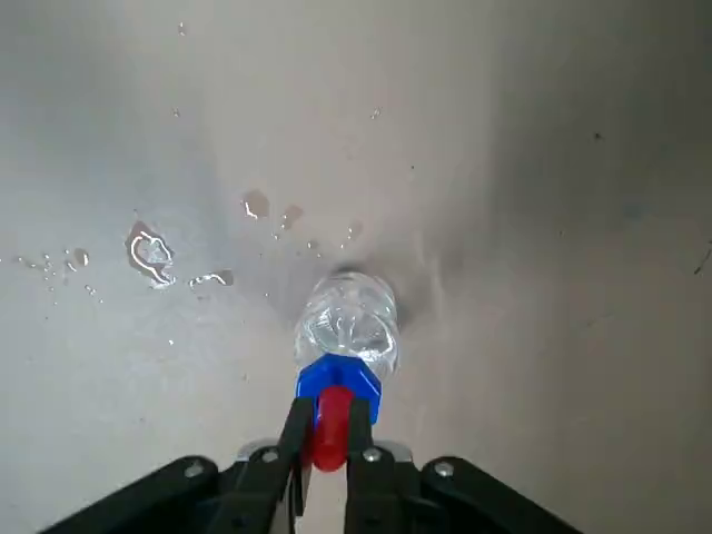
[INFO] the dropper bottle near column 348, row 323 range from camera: 21.6 cm
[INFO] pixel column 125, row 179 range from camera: 26.7 cm
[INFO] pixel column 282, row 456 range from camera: 11.0 cm
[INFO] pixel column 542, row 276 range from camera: 26.2 cm
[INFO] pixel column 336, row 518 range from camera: 32.4 cm
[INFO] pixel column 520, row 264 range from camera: 26.1 cm
